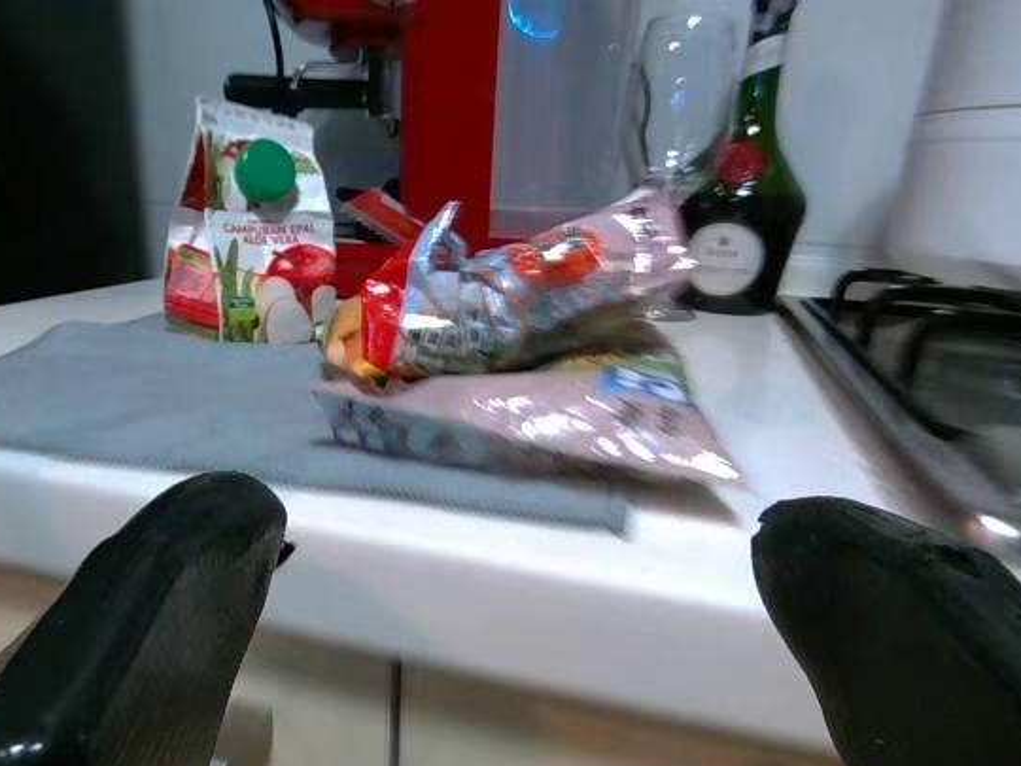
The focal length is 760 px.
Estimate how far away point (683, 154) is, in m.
0.593
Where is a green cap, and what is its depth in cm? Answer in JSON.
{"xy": [263, 171], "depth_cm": 40.1}
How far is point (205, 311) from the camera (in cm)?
41.0
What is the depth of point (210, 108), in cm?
39.5
